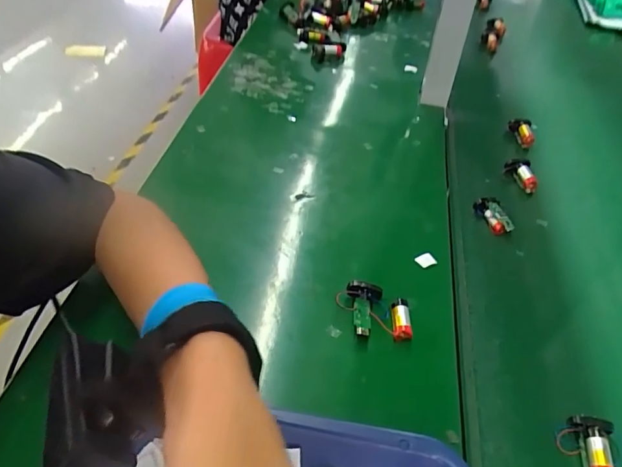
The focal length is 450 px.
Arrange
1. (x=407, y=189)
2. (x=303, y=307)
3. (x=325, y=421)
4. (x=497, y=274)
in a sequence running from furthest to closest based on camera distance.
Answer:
(x=407, y=189), (x=497, y=274), (x=303, y=307), (x=325, y=421)

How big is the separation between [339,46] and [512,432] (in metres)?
0.64

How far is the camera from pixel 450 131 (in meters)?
0.64

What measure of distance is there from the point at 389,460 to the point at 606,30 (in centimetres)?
110.9

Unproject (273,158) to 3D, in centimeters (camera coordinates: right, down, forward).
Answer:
(-4.5, -9.1, 55.5)

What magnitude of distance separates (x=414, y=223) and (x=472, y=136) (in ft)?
0.76

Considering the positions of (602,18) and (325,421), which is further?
(602,18)

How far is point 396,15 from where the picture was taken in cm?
91.2

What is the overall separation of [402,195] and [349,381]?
243 mm

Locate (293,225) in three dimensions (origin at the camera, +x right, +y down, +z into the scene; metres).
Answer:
(-0.019, -0.009, 0.482)

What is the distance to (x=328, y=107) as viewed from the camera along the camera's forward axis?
2.213ft

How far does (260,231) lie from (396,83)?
1.336 feet

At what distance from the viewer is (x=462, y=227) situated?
51.5cm

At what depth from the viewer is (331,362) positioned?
1.248 feet

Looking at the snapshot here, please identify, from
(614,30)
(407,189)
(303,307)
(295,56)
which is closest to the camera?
(303,307)

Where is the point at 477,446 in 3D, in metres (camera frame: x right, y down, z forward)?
(0.129, 0.165, 0.344)

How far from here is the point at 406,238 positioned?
0.48 metres

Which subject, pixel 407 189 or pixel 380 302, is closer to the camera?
pixel 380 302

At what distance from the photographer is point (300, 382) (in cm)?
37.2

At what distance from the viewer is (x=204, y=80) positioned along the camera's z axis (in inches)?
54.95

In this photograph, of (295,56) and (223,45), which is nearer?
(295,56)

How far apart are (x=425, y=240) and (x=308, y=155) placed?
18.0 cm

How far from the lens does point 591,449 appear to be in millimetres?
332
